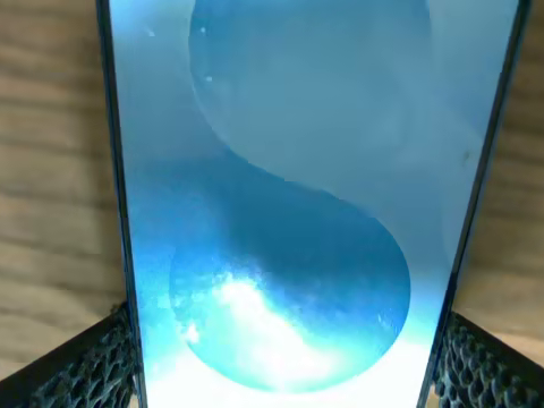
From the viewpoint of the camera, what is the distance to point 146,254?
0.083 metres

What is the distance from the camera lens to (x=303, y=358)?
3.48 inches

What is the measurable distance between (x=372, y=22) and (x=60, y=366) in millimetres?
87

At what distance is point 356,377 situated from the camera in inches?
3.58

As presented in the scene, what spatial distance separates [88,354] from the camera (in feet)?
0.261

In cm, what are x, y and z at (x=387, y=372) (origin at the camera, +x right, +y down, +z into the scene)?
(2.9, 4.2, 9.1)

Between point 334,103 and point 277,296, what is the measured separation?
0.144 ft

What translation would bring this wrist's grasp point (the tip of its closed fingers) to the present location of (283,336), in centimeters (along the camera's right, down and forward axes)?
(0.0, -0.3, -0.8)

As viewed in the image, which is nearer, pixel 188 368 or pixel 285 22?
pixel 285 22

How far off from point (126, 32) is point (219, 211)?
0.125 ft

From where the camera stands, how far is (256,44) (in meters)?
0.068

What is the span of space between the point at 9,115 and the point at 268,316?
6.9cm

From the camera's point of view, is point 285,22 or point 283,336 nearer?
point 285,22

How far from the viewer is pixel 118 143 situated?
76 millimetres

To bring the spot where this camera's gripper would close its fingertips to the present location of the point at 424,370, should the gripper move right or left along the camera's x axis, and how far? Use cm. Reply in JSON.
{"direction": "right", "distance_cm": 3.6}

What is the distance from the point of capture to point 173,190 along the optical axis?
7.8cm

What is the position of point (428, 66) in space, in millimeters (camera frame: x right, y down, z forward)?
(30, -27, 70)

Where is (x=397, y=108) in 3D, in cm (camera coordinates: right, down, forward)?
(2.5, -1.9, 7.2)

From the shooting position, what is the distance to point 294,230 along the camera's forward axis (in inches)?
3.13

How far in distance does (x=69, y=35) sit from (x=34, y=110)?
0.017m

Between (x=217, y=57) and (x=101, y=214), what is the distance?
0.145ft

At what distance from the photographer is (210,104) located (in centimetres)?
7.2

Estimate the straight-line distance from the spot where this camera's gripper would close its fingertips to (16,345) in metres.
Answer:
0.070
